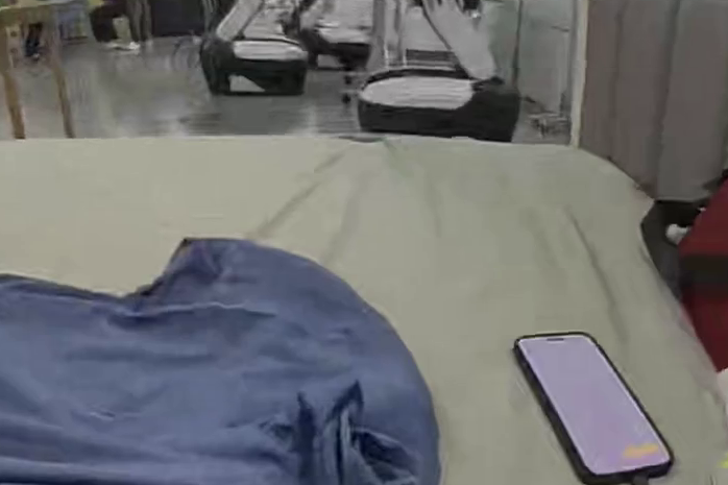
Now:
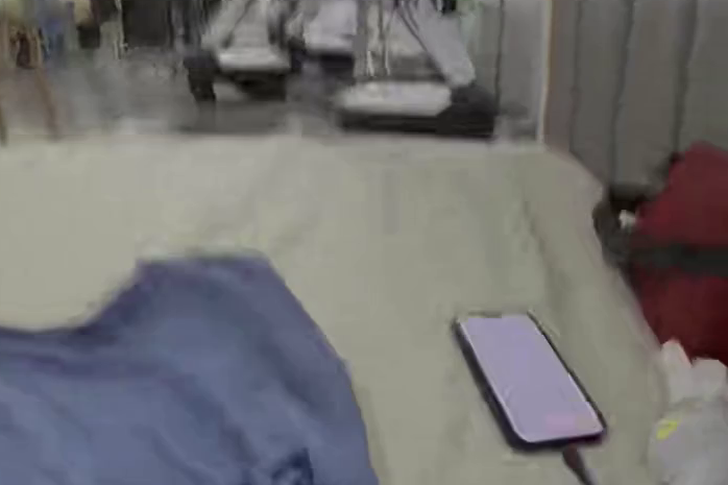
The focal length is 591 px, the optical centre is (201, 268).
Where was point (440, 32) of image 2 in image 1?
[461, 28]
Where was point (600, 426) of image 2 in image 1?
[666, 455]
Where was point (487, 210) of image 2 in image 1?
[533, 220]
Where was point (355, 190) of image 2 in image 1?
[396, 197]
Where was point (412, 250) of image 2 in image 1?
[463, 264]
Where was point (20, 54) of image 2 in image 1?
[32, 46]
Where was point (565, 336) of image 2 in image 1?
[625, 359]
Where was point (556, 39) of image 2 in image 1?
[594, 41]
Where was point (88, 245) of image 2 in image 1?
[124, 255]
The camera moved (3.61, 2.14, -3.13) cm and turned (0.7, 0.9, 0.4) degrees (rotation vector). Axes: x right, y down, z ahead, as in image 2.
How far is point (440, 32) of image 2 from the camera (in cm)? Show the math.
Match in image 1: (461, 28)
Lens distortion: too large to triangulate
Depth ~ 230.3 cm
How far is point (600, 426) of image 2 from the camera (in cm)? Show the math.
Match in image 1: (666, 455)
Lens distortion: too large to triangulate
Depth ~ 34.7 cm
